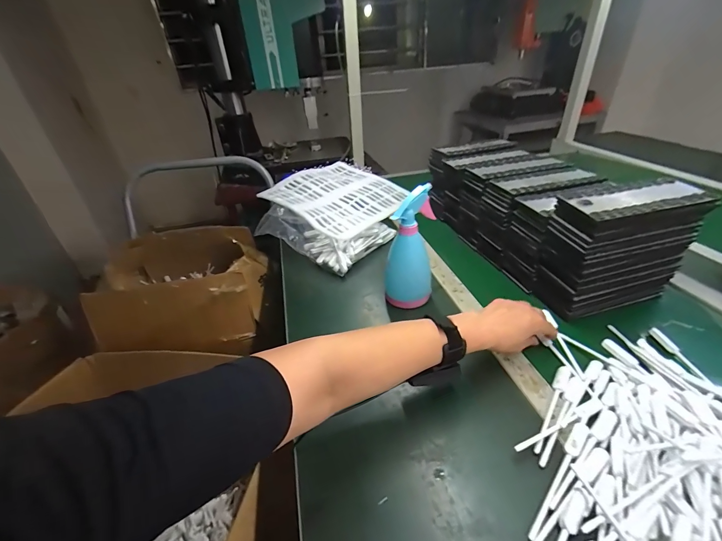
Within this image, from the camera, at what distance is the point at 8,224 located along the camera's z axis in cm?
138.8

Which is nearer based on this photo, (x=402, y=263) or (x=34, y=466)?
(x=34, y=466)

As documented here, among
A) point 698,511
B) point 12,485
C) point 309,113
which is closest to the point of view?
point 12,485

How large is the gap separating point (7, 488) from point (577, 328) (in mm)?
636

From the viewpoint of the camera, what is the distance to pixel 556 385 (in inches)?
17.06

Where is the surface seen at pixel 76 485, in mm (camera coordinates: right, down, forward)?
(-145, 110, 168)

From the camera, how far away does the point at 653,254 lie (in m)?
0.501

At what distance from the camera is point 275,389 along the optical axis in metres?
0.278

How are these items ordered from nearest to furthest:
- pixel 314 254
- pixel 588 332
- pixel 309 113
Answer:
pixel 588 332 < pixel 314 254 < pixel 309 113

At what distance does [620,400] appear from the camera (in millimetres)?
402

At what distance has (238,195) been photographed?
139.8cm

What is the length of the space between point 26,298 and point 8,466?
4.390ft

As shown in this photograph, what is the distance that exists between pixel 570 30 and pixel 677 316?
1979mm

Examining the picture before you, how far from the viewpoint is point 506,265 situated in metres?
0.649

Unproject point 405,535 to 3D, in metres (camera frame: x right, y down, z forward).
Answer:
(0.044, 0.259, 0.321)

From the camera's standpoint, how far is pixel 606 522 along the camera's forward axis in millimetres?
301

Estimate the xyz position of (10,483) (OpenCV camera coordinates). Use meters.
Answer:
(-0.162, 0.099, 0.153)

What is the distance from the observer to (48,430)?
0.173 meters

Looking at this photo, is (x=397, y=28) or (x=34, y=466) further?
(x=397, y=28)

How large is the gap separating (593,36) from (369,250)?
1.213 m

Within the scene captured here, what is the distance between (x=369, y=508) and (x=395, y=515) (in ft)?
0.088

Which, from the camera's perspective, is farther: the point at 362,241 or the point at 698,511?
the point at 362,241

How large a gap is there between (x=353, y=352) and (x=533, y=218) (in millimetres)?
413
